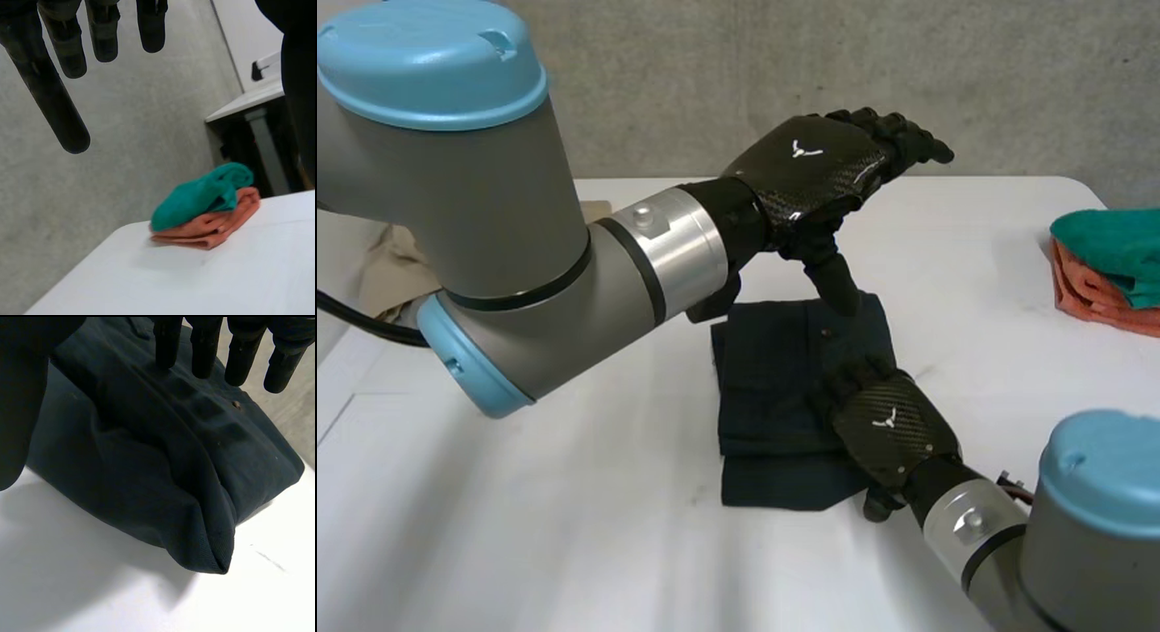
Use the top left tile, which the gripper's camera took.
**The point at 189,49 and the point at 210,51: which one is nearer to the camera? Reply in plain English.**
Depth-wise, of the point at 189,49 and the point at 210,51, the nearer is the point at 189,49.

**Ranking the point at 292,185 and the point at 59,273 by distance from the camera, which comes out farther? Reply in plain English.**
As for the point at 292,185 and the point at 59,273, the farther away is the point at 292,185.

**Pick the farther one: the point at 238,5 or the point at 263,167. Reply in plain English.**
Of the point at 238,5 and the point at 263,167, the more remote from the camera is the point at 238,5.

**Range to the point at 21,144? Reply in plain English.**
By my estimate, the point at 21,144 is 0.7 m from the camera.

